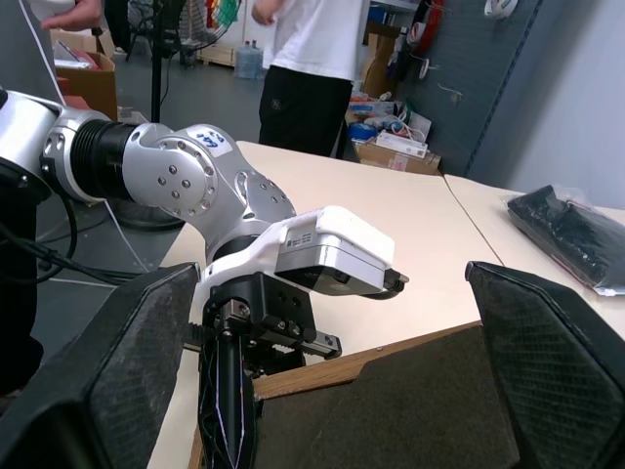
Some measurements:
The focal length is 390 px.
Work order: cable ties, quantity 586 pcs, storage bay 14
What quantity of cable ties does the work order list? 586 pcs
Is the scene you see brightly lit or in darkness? Brightly lit, with darker areas in places.
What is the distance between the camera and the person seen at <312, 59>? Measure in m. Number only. 1.066
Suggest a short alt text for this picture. A silver robot arm extends over a pale table in a cluttered workshop-like room.
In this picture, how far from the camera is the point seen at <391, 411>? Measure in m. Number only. 0.114
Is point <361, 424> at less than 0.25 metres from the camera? Yes.
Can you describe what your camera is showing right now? A silver and black robot arm with a white camera-like device on its end reaches over a pale tabletop, with dark gripper fingers at the near edges of the view. A dark brown panel with a wooden edge lies in front, and a dark item in clear plastic sits on the right. Behind the table are someone in a white top and black bottoms, cardboard boxes and assorted clutter.
